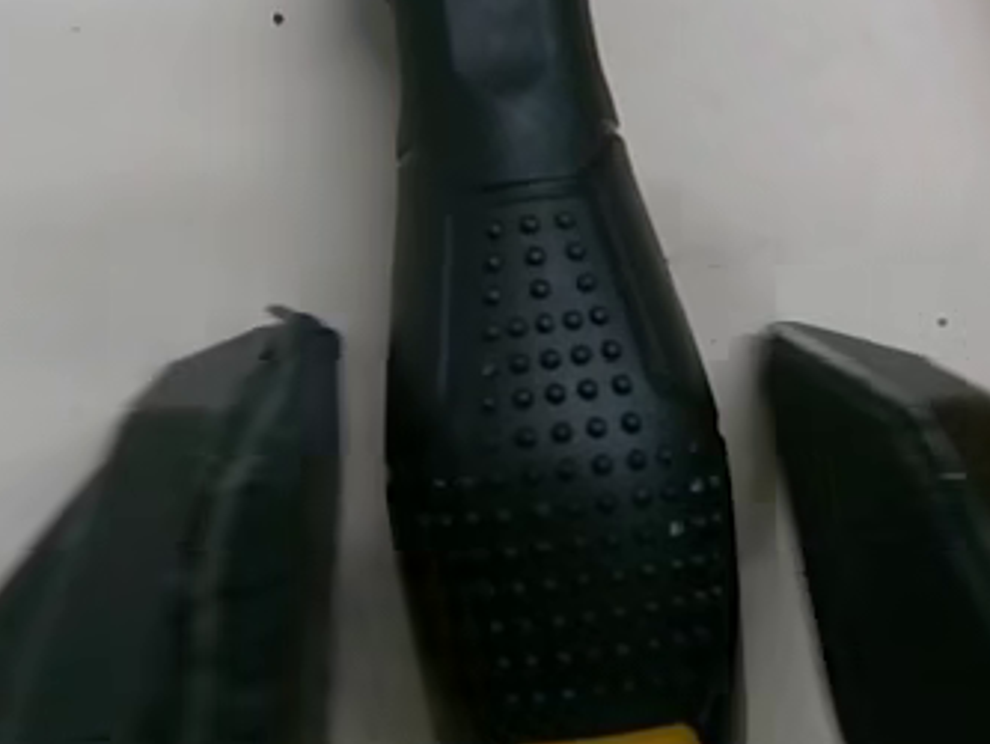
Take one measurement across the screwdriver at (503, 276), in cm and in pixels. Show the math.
Actual size: about 2.2 cm
Opposite edges: (395, 289), (663, 259)
Size in the image = sqrt((663 - 395)^2 + (289 - 259)^2) = 270 px
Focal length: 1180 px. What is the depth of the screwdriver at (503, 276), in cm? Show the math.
Depth = focal length * actual size / size in the image = 1180 * 2.2 / 270 = 9.6 cm
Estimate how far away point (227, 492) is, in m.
0.070
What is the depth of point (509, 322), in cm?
9.2
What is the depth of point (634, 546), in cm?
8.6
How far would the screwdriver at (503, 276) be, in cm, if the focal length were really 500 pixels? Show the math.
Depth = focal length * actual size / size in the image = 500 * 2.2 / 270 = 4.1 cm
